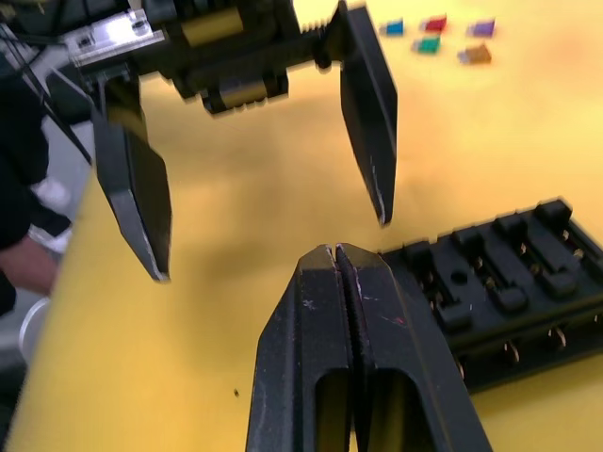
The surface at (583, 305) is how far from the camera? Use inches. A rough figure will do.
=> 4 in
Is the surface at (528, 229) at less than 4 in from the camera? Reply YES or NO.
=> NO
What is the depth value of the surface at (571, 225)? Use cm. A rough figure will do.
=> 12 cm
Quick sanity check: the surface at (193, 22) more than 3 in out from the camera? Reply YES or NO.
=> YES
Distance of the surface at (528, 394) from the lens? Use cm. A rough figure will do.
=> 12 cm
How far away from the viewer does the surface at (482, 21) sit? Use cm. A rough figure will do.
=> 28 cm
